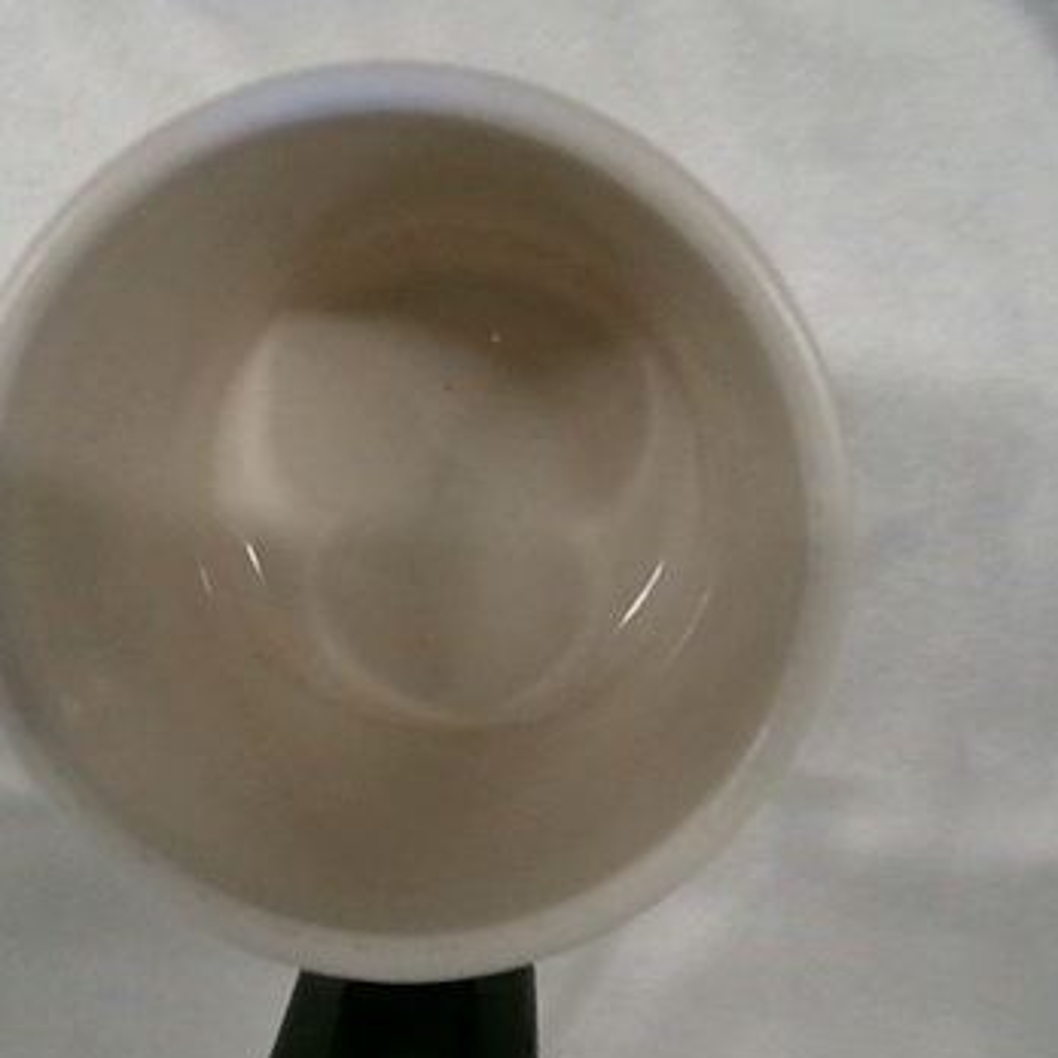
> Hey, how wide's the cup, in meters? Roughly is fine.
around 0.10 metres
